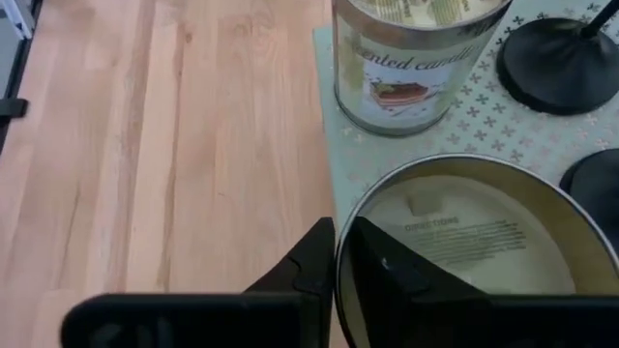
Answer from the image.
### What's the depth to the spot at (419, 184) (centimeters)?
12.2

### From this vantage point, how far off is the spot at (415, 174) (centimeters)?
12.0

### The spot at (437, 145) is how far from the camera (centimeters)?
18.7

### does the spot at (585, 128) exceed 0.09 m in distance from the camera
Yes.

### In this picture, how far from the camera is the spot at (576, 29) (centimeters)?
18.6

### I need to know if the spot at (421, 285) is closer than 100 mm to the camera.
Yes.

